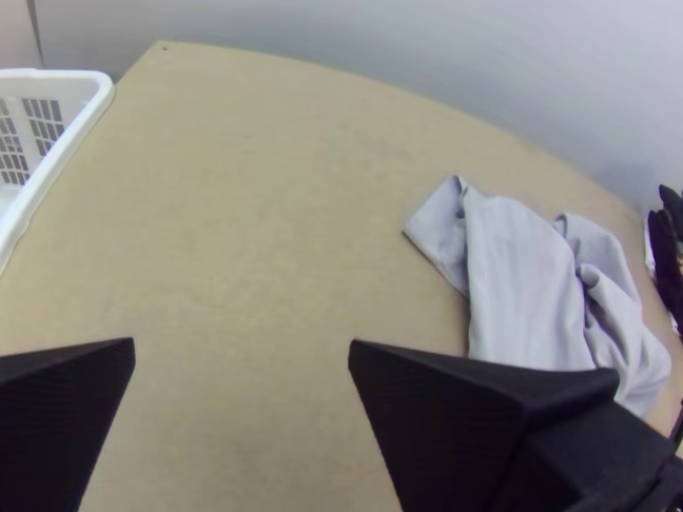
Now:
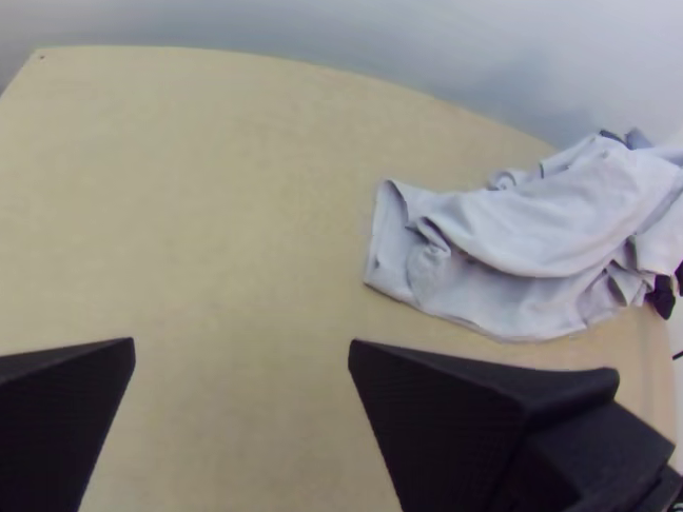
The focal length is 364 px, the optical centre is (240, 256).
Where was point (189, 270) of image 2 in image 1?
[317, 259]
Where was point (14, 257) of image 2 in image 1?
[140, 223]
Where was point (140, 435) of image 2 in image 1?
[257, 407]
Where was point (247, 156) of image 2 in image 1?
[367, 168]
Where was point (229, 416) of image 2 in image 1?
[343, 397]
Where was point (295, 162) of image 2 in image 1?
[408, 180]
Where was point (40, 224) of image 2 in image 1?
[170, 197]
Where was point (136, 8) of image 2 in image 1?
[254, 19]
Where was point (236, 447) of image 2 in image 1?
[346, 428]
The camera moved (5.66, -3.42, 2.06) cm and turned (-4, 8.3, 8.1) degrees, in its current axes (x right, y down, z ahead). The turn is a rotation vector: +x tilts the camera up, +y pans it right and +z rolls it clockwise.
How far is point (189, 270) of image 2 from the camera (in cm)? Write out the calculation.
Match in image 1: (317, 259)
Lens distortion: small
With the camera's turn undone = (317, 259) rotated by (4, -8.3, -8.1) degrees = (261, 227)
Shift in x = 261 - 189 = 72 px
Pixels from centre = 261 - 240 = 21 px
Depth = (focal length * move right - pixels from centre * move ahead) / shift = (364 * 5.66 - 21 * 2.06) / 72 = (2060.24 - 43.26) / 72 = 2016.98 / 72 = 28.0 cm
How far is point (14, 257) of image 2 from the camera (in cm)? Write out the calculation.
Match in image 1: (140, 223)
Lens distortion: too large to triangulate
Depth by eye ≈ 26.0 cm
